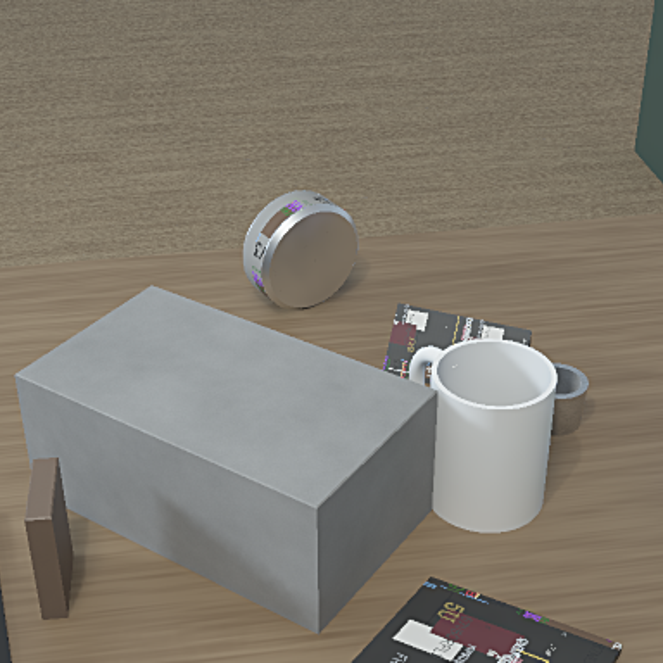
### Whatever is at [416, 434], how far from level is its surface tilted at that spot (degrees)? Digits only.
90

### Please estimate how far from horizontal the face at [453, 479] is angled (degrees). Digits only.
90

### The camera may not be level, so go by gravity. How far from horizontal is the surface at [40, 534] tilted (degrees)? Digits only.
90

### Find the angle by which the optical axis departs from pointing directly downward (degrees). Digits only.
57

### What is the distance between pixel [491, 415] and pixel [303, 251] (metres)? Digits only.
0.266

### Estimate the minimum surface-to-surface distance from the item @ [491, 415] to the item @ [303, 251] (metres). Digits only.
0.162

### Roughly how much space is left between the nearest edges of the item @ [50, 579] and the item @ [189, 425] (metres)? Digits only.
0.027

